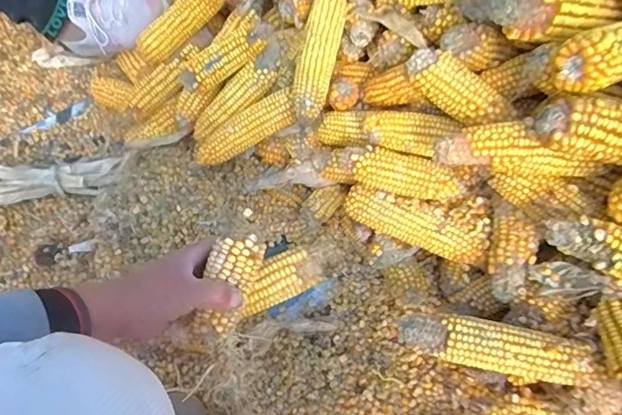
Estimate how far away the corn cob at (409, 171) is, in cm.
58.3
